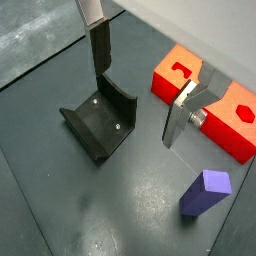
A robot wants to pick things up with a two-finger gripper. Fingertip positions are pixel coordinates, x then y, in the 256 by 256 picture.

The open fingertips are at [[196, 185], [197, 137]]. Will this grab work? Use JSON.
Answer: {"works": false, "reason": "finger_hits_object"}

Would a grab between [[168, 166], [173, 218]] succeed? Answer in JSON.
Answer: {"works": false, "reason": "misses"}

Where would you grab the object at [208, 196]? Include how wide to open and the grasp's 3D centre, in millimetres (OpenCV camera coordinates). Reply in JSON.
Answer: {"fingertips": [[201, 167], [210, 219]], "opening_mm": 54, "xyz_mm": [113, 67, 217]}

